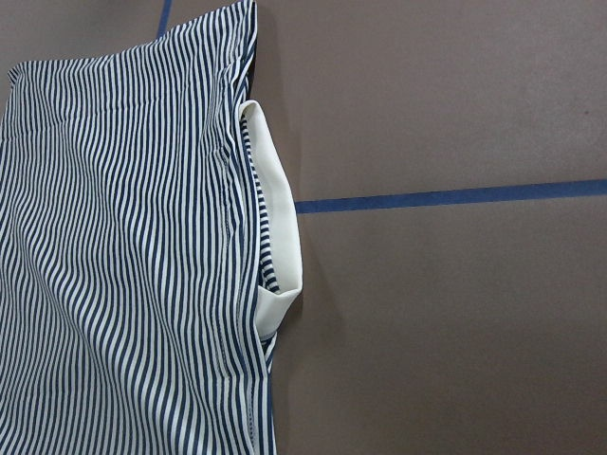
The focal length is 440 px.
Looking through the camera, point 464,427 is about 24.4cm away.
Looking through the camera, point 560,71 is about 29.5cm away.
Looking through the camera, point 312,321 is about 29.6cm away.
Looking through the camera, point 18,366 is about 36.2cm away.
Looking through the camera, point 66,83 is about 46.0cm away.
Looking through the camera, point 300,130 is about 35.4cm away.
